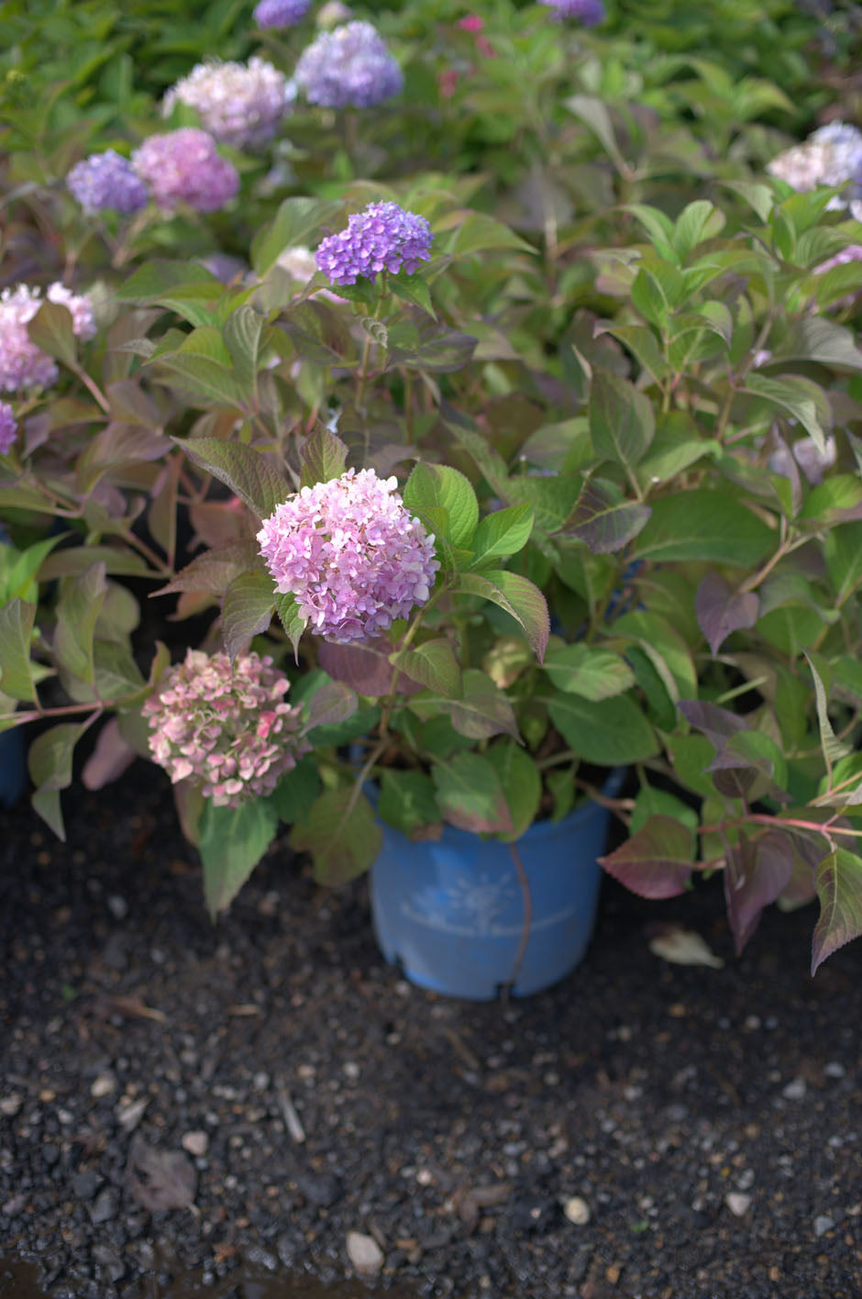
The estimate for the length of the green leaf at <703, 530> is 12cm.
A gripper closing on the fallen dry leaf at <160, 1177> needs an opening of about 7cm.
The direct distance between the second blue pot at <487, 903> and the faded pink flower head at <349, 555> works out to 62cm.
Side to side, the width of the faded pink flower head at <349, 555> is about 12cm.
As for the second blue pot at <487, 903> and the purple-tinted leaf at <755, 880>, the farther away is the second blue pot.
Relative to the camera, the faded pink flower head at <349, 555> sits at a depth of 117cm.
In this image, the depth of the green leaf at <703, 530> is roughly 148cm.
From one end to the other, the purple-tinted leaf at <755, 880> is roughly 11cm.
